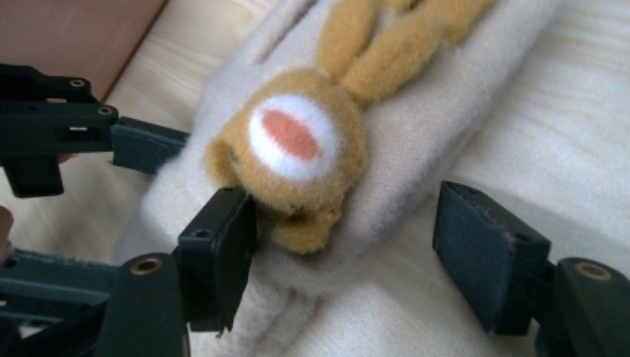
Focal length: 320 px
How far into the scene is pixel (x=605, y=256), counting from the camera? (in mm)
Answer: 87
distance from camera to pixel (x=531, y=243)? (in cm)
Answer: 6.2
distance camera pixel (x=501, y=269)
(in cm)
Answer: 6.6
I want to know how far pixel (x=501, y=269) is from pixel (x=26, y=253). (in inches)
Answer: 4.9
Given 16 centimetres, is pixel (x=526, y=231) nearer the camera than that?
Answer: yes
